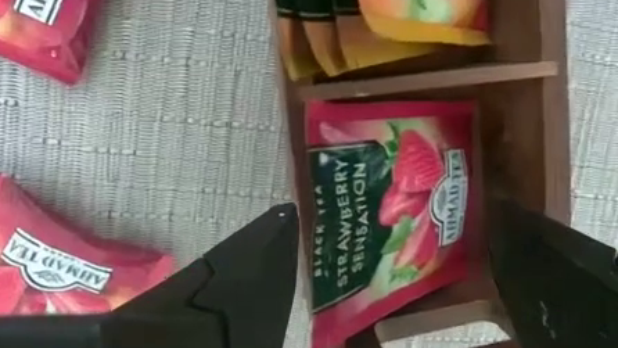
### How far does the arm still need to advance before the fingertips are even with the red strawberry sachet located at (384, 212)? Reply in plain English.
The fingertips would draw level with the red strawberry sachet located at (384, 212) after a forward move of 0.9 cm.

